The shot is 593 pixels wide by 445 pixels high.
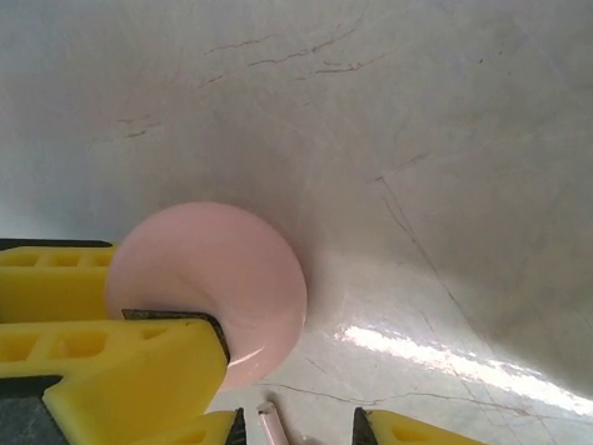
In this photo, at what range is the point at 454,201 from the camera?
99 mm

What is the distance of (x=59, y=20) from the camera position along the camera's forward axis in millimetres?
156

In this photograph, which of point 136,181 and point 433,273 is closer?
point 433,273

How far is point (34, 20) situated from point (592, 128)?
166mm

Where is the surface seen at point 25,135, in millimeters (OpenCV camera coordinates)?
(-103, -33, 187)

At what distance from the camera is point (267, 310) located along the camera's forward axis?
4.46 inches

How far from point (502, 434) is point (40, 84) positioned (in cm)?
17.8

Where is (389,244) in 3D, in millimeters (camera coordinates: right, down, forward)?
(21, 5, 110)

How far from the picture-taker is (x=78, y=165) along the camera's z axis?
0.564 feet

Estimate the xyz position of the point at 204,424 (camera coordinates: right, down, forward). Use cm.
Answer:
(-1.5, 3.4, 8.0)

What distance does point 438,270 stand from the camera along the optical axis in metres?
0.105

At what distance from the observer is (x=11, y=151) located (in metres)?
0.196

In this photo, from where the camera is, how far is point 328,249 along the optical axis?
0.120 m

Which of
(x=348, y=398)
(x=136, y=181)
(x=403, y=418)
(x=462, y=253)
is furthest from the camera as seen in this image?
(x=136, y=181)

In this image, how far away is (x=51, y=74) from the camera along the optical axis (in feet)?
0.546

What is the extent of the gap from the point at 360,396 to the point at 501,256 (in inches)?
2.14

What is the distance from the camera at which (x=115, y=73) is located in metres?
0.148

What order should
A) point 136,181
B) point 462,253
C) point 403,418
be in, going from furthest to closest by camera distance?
1. point 136,181
2. point 462,253
3. point 403,418

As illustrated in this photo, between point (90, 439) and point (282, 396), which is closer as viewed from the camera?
point (90, 439)

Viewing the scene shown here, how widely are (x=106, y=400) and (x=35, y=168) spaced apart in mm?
135

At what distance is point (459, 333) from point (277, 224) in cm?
5.2

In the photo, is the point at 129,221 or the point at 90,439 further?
the point at 129,221

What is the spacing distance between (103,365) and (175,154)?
0.232 ft
